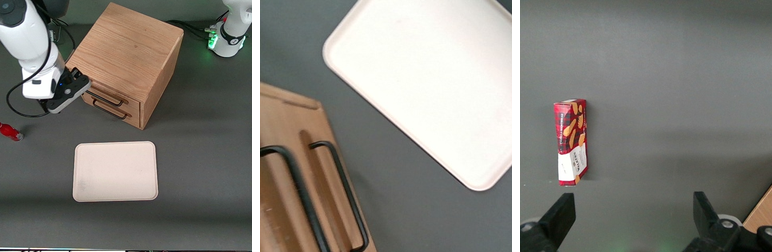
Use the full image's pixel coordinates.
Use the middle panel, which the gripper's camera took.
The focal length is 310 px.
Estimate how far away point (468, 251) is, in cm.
57.0
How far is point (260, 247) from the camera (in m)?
0.258
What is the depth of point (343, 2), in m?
0.523
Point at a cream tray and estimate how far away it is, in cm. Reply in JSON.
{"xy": [450, 70], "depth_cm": 53.4}
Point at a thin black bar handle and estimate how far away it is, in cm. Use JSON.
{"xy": [309, 212], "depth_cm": 28.4}
